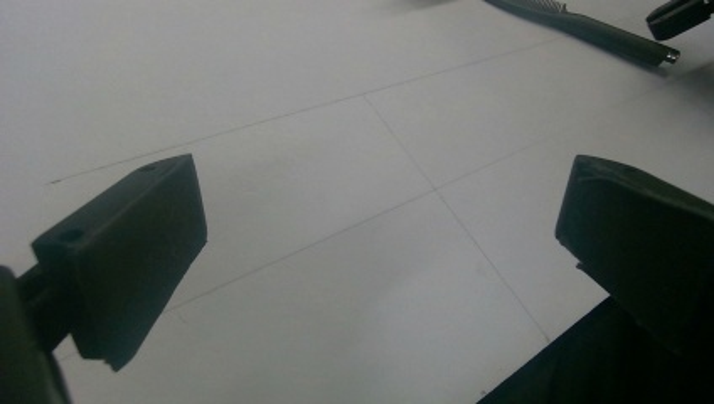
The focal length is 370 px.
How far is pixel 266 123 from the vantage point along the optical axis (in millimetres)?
238

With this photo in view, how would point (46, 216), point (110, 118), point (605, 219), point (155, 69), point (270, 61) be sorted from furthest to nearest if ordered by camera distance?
point (270, 61) > point (155, 69) > point (110, 118) > point (46, 216) > point (605, 219)

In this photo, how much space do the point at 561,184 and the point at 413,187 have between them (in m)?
0.11

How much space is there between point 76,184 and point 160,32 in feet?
0.45

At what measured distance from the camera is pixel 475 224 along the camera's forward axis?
0.742 ft

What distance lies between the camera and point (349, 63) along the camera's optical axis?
0.937 feet

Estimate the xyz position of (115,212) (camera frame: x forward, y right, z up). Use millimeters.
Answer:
(62, -41, -2)

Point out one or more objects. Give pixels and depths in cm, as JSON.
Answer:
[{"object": "brush handle", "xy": [590, 26], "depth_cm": 36.2}]

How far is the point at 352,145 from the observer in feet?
0.79

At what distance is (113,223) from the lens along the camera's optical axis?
6.0 cm

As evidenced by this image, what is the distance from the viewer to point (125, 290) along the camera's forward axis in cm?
6.3

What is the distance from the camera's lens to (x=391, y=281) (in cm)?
19.6

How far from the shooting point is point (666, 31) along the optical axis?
1.145 feet

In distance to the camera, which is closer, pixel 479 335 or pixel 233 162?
pixel 479 335

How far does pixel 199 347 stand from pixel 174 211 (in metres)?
0.11

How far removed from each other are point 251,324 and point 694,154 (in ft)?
1.23

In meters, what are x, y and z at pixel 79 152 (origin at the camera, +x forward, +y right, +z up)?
(0.200, -0.152, 0.027)

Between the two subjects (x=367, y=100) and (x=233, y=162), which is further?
(x=367, y=100)
